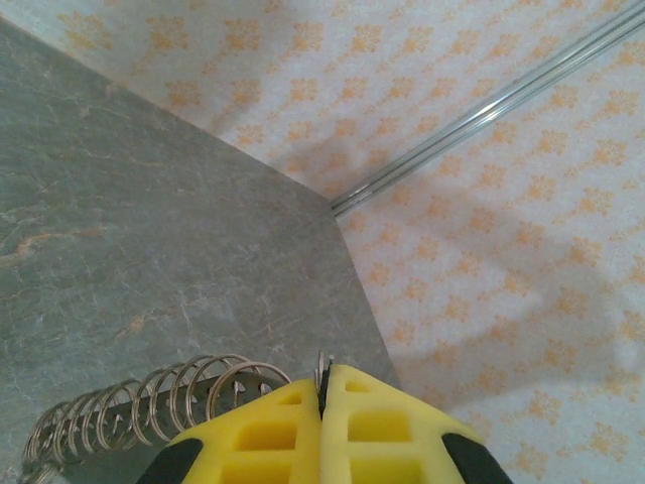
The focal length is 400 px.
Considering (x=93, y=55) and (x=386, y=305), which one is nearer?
(x=93, y=55)

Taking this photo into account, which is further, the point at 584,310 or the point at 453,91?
the point at 453,91

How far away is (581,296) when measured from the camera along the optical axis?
2.257ft

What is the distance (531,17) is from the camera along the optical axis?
26.10 inches

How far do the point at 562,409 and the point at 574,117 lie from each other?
535mm

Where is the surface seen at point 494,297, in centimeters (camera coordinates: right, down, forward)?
(34.2, 10.6, 76.5)

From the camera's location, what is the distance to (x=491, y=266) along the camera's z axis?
2.558ft

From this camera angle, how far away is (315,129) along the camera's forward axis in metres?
0.74

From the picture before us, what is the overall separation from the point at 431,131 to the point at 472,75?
0.485 ft

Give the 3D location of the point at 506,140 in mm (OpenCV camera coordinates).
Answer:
(389, -211, 811)

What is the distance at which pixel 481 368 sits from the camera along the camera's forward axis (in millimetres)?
751

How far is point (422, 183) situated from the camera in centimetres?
89.4

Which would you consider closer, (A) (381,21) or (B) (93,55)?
(B) (93,55)

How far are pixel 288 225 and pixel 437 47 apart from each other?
0.40m

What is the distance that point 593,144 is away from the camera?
0.72 m

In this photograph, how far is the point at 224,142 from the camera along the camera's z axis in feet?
2.25

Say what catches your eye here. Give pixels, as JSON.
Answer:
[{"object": "keyring", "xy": [151, 403]}]

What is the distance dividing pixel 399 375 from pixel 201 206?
0.55 meters
